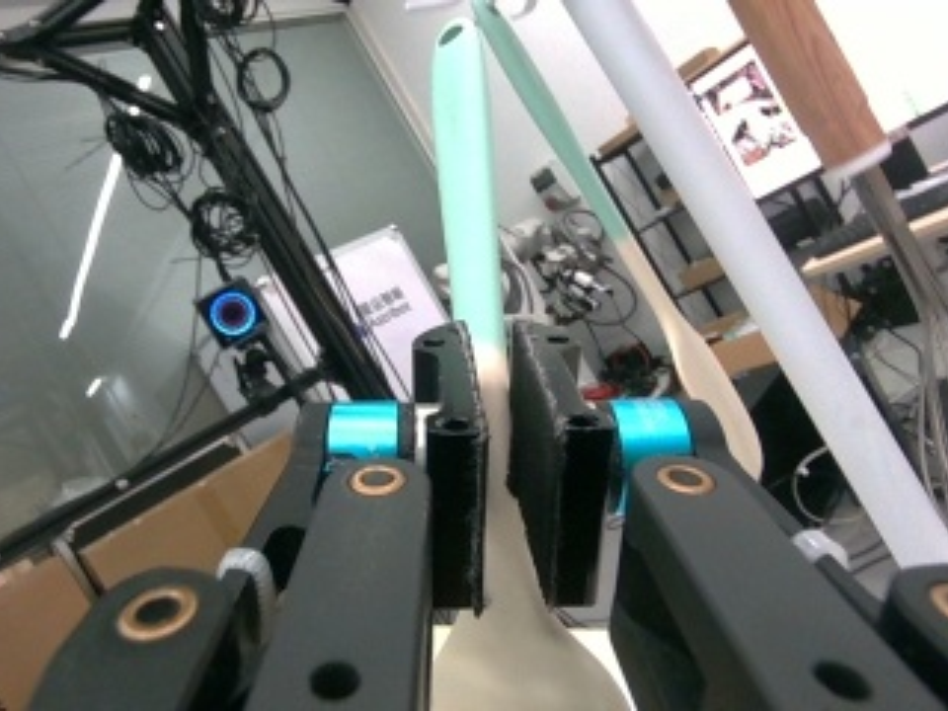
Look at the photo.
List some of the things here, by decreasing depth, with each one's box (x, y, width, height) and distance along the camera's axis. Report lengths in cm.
1. black metal frame: [590, 133, 251, 184], 318.9 cm
2. cardboard box: [678, 258, 48, 35], 303.9 cm
3. white sign: [258, 228, 189, 172], 259.2 cm
4. cardboard box: [699, 287, 160, 89], 242.6 cm
5. cardboard box: [77, 435, 213, 155], 203.4 cm

